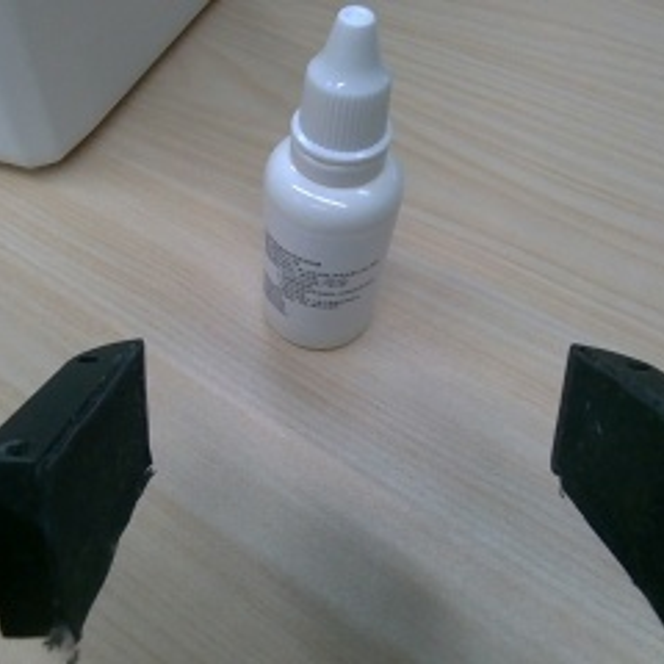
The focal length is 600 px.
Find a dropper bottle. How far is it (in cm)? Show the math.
Position in the image: (333, 206)
Opposite edges: (264, 178), (402, 178)
Apparent span = 402 - 264 = 138 px
True span ≈ 3.0 cm
Distance from the camera = focal length * true span / apparent span = 600 * 3.0 / 138 = 13.0 cm
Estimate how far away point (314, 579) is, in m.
0.133
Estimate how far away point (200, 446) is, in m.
0.150
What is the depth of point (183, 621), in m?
0.127
